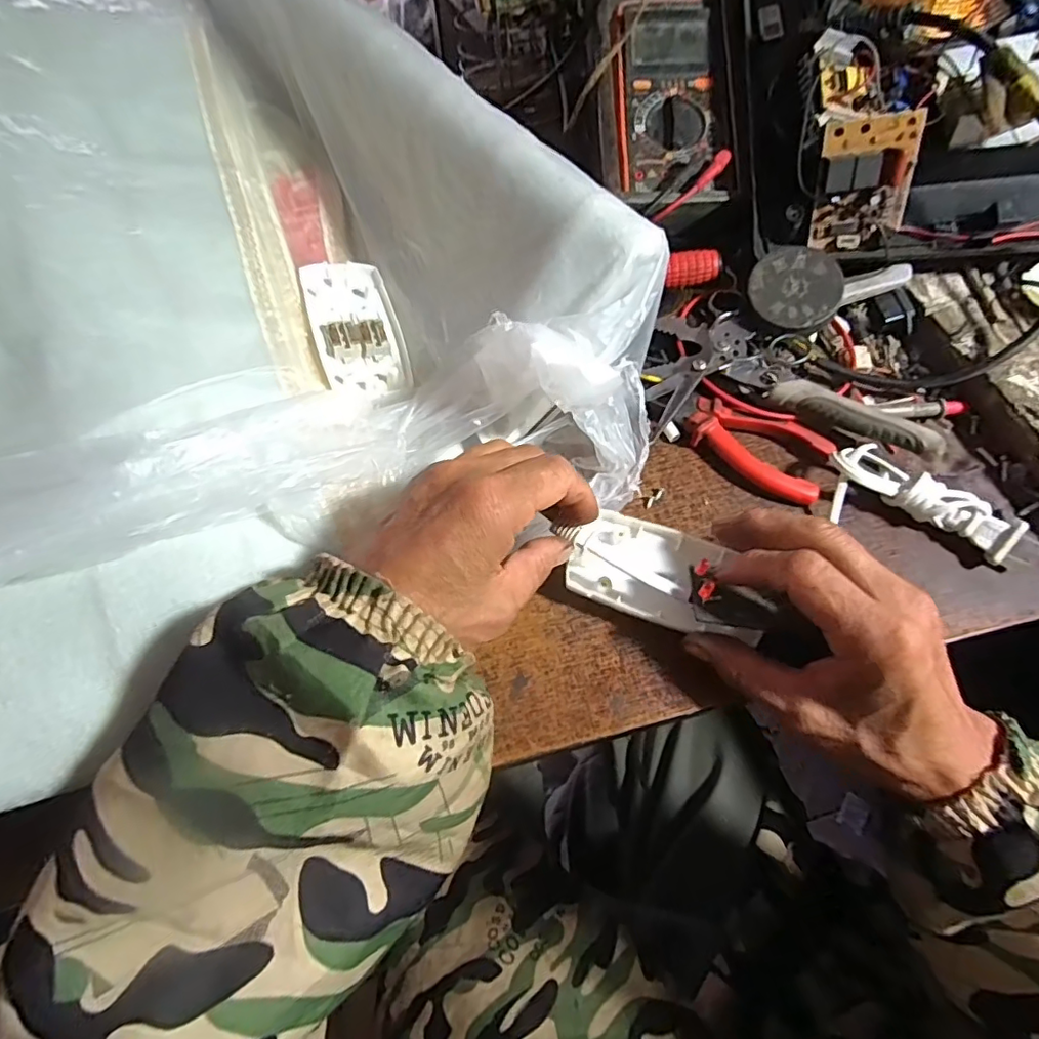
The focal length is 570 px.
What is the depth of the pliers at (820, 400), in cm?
35.6
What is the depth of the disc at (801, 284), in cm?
36.7
